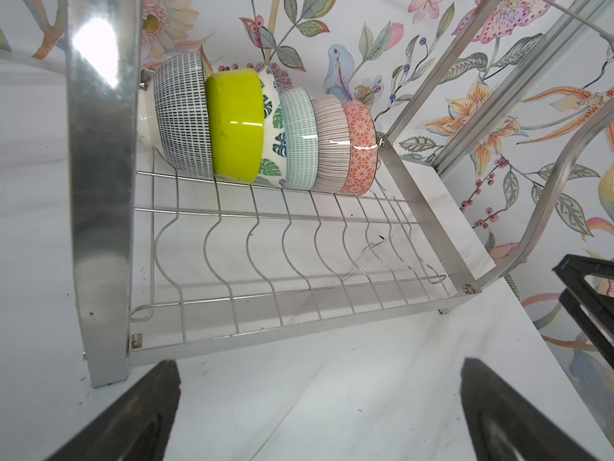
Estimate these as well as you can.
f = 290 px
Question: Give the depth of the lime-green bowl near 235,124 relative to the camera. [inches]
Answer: approx. 10.4 inches

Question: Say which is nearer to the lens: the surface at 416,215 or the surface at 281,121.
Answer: the surface at 281,121

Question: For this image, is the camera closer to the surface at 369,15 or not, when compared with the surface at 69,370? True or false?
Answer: false

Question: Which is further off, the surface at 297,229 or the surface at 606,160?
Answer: the surface at 606,160

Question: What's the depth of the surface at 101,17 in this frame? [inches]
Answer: approx. 3.6 inches

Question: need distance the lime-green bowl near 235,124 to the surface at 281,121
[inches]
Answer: approx. 1.7 inches

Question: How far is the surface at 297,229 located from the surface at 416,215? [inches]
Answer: approx. 7.3 inches

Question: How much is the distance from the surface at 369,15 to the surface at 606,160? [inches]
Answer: approx. 17.8 inches

